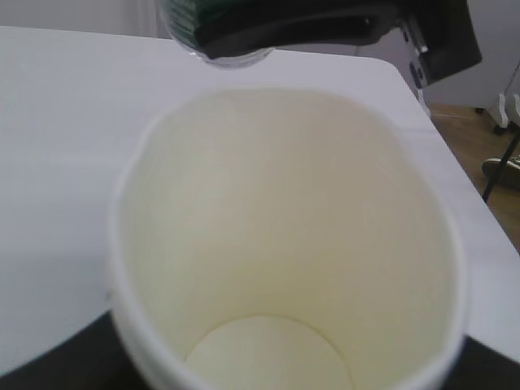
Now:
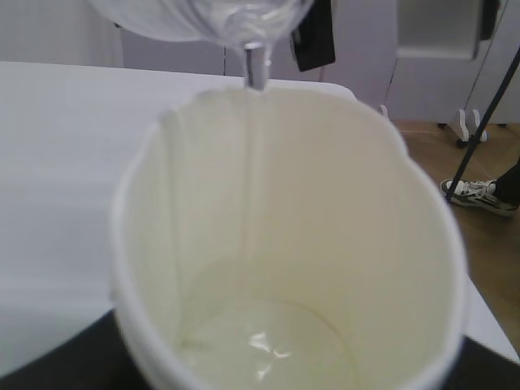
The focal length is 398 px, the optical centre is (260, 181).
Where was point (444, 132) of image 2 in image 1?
[482, 118]
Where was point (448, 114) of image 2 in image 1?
[487, 98]
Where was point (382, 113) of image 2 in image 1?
[417, 95]
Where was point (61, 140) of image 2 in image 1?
[109, 103]
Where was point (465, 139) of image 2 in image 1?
[504, 125]
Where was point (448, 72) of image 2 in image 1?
[490, 54]
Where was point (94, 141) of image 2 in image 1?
[140, 106]
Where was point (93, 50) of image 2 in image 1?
[130, 21]
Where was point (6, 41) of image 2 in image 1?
[47, 8]
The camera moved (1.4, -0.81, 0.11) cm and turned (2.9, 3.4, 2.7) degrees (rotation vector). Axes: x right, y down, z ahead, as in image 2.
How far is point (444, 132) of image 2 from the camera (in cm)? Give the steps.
Match in image 1: (482, 118)
Lens distortion: small
With the camera's turn undone = (482, 118) rotated by (-2.9, -3.4, -2.7) degrees = (448, 131)
Disparity in x = 448 - 444 = 4 px, too small to triangulate
Estimated depth: about 207.8 cm
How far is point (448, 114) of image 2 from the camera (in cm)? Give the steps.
Match in image 1: (487, 98)
Lens distortion: small
With the camera's turn undone = (487, 98) rotated by (-2.9, -3.4, -2.7) degrees = (451, 111)
Disparity in x = 451 - 448 = 3 px, too small to triangulate
Estimated depth: about 203.9 cm
